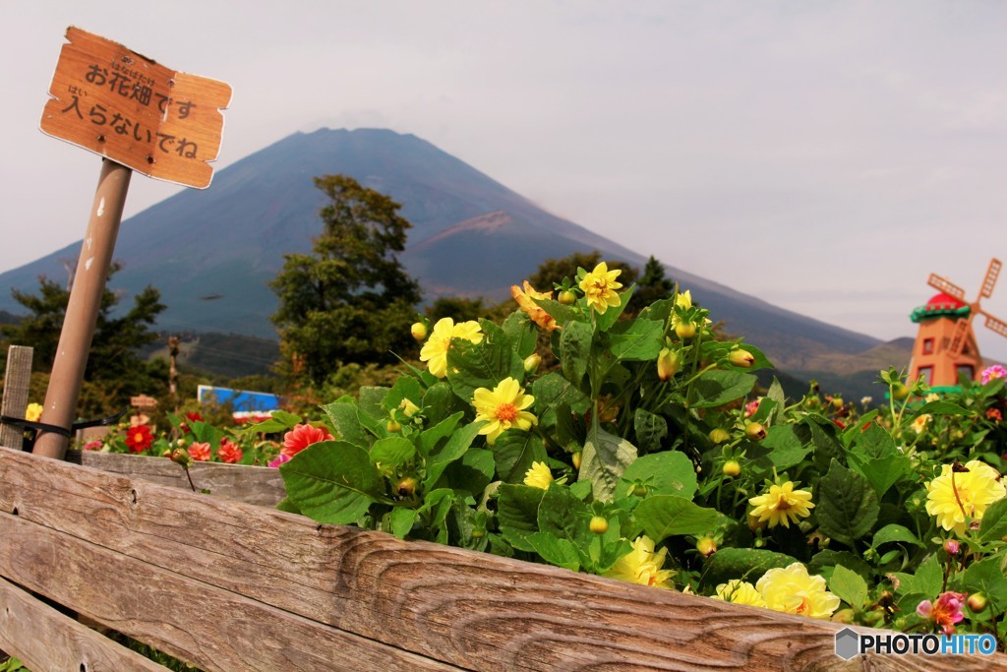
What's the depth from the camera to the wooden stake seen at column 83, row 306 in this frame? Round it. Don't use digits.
one hundred sixty-nine centimetres
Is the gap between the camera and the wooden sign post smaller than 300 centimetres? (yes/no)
yes
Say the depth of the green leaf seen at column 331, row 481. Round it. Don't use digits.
one hundred two centimetres
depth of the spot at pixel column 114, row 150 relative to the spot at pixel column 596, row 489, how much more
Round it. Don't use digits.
seventy-two centimetres
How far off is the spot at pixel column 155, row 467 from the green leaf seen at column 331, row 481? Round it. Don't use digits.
seventy-eight centimetres
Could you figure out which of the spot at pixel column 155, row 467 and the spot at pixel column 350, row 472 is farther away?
the spot at pixel column 155, row 467
